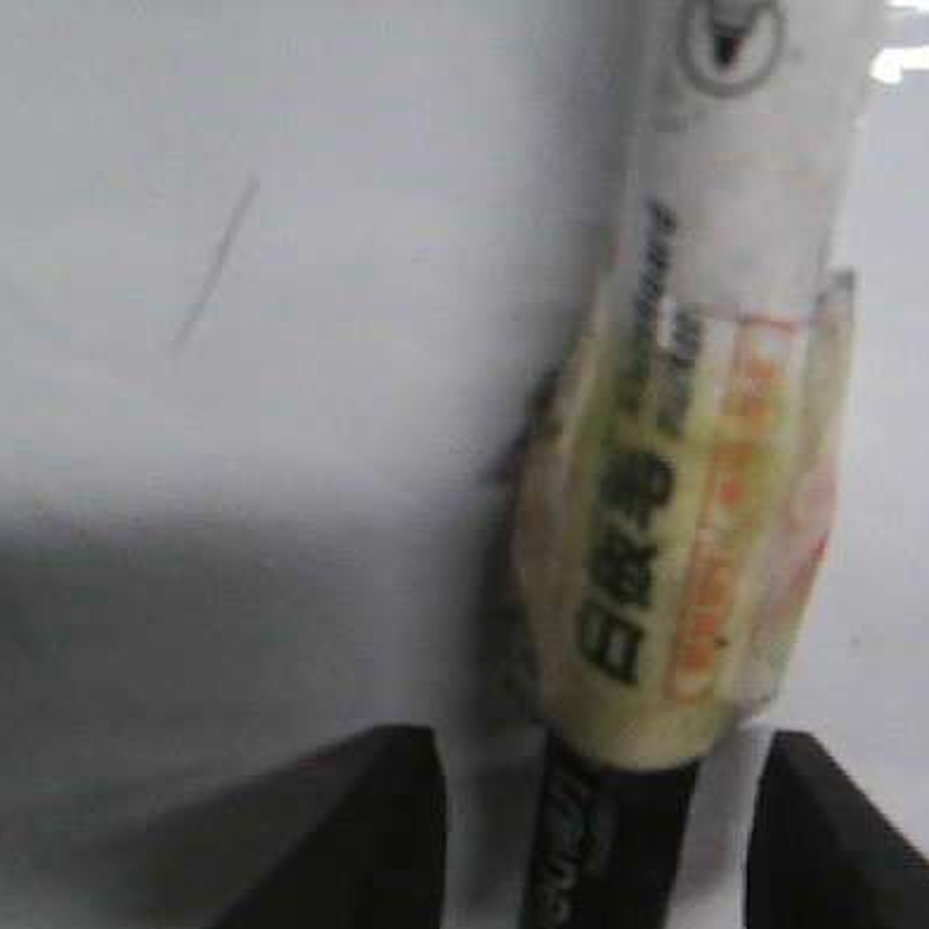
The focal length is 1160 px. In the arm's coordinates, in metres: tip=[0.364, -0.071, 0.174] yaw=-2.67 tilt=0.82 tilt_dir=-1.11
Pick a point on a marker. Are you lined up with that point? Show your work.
Marker: at (681, 457)
Where the gripper would land, going straight down: (598, 813)
Gap right in the picture: about 0.003 m
Gap up in the picture: about 0.017 m
Picture right, in the arm's axes = (cos(yaw), sin(yaw)) = (cos(-2.67), sin(-2.67)) = (-0.891, -0.454)
Picture up, in the arm's axes = (-sin(yaw), cos(yaw)) = (0.454, -0.891)
Move = gap right * picture right + gap up * picture up = 0.003 * (-0.891, -0.454) + 0.017 * (0.454, -0.891) = (0.005, -0.017) m
New position = tip + move = (0.364, -0.071) + (0.005, -0.017) = (0.369, -0.088) m
Distance to move = sqrt(0.005^2 + (-0.017)^2) = 0.018 m
Lined up (within 0.02 m)? 0.018 < 0.02, so yes
